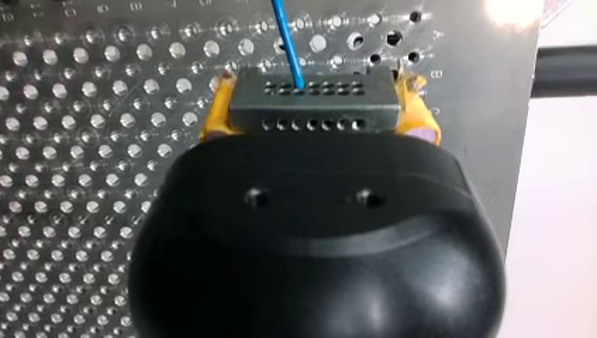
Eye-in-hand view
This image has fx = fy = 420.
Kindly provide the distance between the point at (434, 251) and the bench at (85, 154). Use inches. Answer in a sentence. A straight line from the point at (434, 251) to the bench at (85, 154) would be 10 in long.
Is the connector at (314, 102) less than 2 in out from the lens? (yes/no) No
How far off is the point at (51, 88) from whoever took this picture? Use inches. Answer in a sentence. Looking through the camera, the point at (51, 88) is about 10 in away.
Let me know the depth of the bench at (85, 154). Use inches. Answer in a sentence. Relative to the camera, the bench at (85, 154) sits at a depth of 11 in.
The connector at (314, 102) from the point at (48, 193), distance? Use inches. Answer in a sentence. The connector at (314, 102) and the point at (48, 193) sit about 10 in from each other.
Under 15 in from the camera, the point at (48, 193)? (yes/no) Yes
